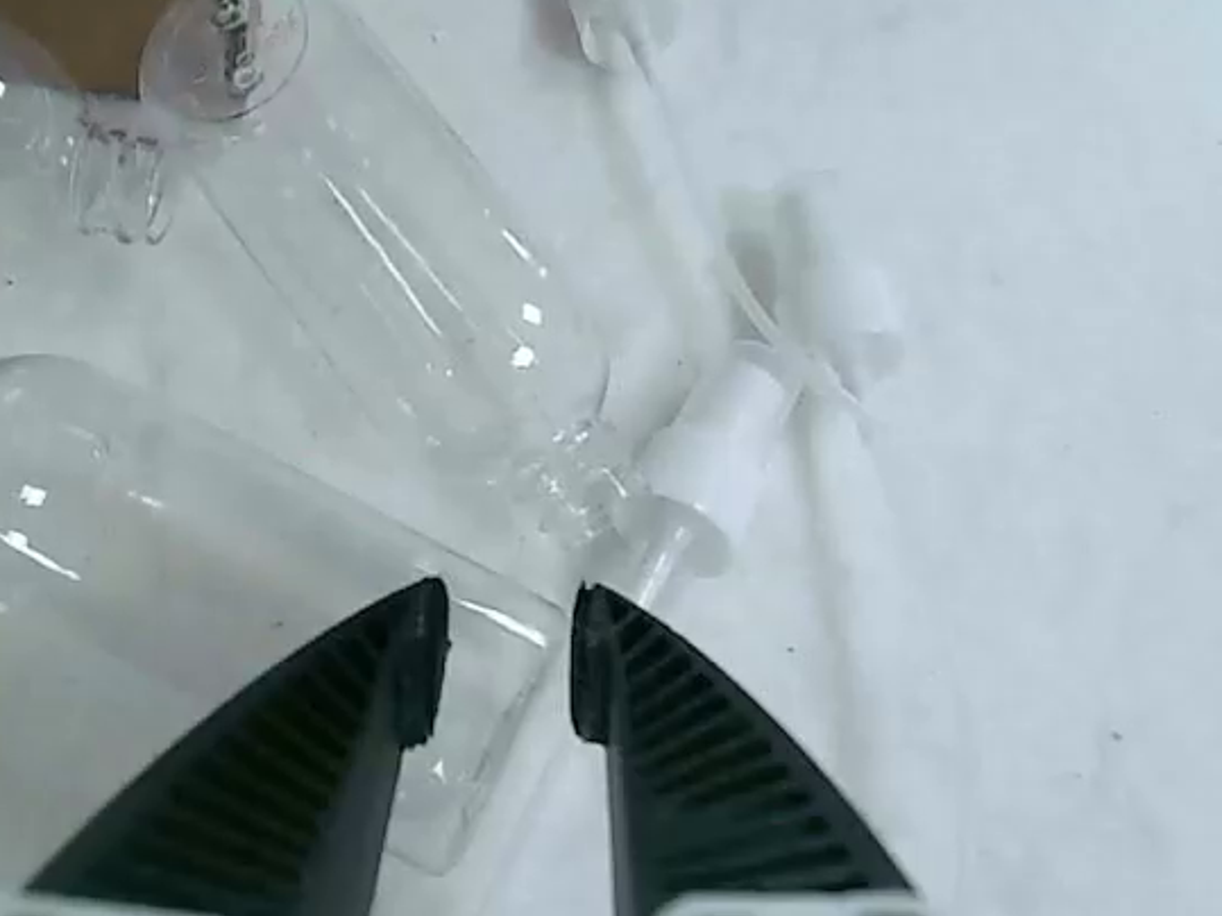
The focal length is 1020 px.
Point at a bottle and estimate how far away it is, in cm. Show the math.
Position in the image: (51, 497)
Endpoints: (82, 641), (196, 422)
Size in the image = sqrt((196 - 82)**2 + (641 - 422)**2) = 247 px
Actual size ~ 4.3 cm
Distance = focal length * actual size / size in the image = 1020 * 4.3 / 247 = 17.8 cm
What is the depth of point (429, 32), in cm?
23.6
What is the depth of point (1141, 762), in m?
0.19
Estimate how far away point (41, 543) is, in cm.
16.6
